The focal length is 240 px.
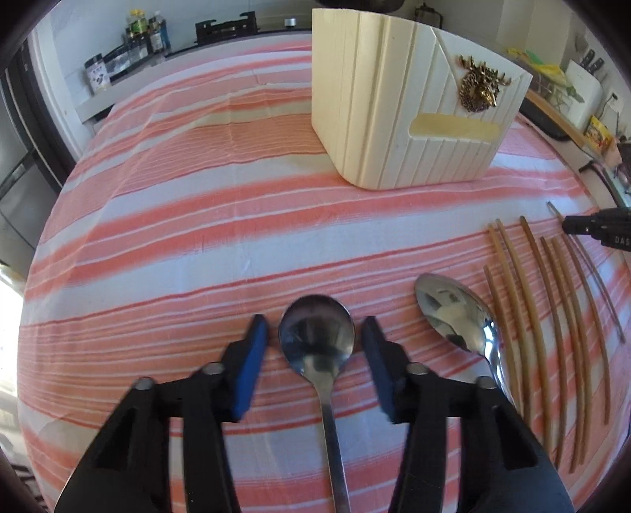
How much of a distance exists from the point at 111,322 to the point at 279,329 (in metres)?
0.115

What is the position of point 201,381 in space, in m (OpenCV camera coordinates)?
(-0.038, 0.041, 0.070)

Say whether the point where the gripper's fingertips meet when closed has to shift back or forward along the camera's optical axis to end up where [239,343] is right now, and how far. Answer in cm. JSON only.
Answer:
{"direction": "back", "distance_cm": 3.6}

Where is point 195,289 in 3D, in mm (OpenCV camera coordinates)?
(-69, 16, 129)

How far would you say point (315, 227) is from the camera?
0.151 meters

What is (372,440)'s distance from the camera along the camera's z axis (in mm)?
92

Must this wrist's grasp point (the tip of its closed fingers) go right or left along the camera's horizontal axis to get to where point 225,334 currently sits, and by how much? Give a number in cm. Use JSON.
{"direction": "left", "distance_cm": 4.5}

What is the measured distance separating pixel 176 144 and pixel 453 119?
0.250m

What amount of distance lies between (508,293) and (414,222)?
0.087 meters

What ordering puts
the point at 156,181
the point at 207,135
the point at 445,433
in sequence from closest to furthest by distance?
the point at 445,433 < the point at 156,181 < the point at 207,135

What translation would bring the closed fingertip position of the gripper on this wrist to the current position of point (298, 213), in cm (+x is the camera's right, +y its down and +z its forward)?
(-0.9, -6.6, 2.6)

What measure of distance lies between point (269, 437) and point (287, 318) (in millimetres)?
61

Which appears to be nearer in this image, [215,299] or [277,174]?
[215,299]

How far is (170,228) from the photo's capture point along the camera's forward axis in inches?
5.90

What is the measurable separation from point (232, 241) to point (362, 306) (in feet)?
0.285

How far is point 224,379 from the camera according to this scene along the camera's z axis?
73 millimetres

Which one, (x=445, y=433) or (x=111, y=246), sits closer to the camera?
(x=445, y=433)

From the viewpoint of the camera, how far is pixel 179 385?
0.233ft

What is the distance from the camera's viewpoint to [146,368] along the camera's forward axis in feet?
0.341

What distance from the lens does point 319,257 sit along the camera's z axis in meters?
0.141

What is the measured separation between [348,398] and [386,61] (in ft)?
0.553

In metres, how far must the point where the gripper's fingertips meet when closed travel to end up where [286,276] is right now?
0.030

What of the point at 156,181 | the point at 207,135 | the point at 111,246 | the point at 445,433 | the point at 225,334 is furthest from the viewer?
the point at 207,135

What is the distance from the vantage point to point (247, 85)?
0.927ft

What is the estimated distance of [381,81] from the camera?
10.0 centimetres

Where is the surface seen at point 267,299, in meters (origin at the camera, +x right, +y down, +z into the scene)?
(-0.025, 0.020, 0.128)

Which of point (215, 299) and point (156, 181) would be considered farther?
point (156, 181)
